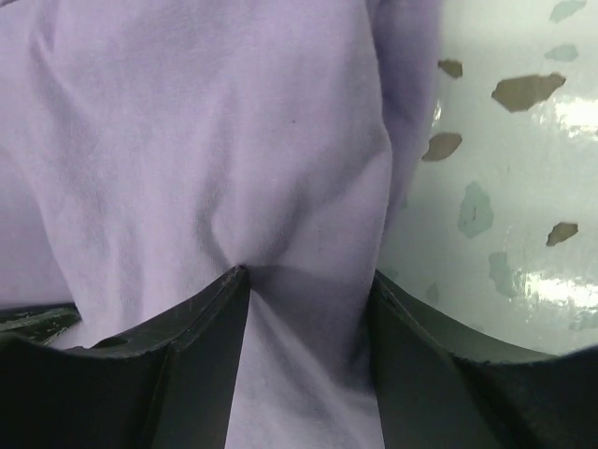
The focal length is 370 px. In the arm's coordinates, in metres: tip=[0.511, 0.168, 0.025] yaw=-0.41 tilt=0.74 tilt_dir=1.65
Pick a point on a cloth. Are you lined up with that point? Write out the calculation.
Cloth: pixel (188, 139)
Going straight down, the gripper lands at: (303, 274)
Error right in the picture ≈ -0.047 m
Error up in the picture ≈ 0.053 m
Picture right, in the arm's axes = (cos(yaw), sin(yaw)) = (cos(-0.41), sin(-0.41)) = (0.917, -0.399)
Picture up, in the arm's axes = (-sin(yaw), cos(yaw)) = (0.399, 0.917)
Move = error right × picture right + error up × picture up = -0.047 × (0.917, -0.399) + 0.053 × (0.399, 0.917) = (-0.022, 0.067) m
Target = tip + move = (0.511, 0.168) + (-0.022, 0.067) = (0.489, 0.235) m
Distance to move = √((-0.022)² + 0.067²) = 0.071 m
Lined up (within 0.02 m)? 0.071 ≥ 0.02, so no
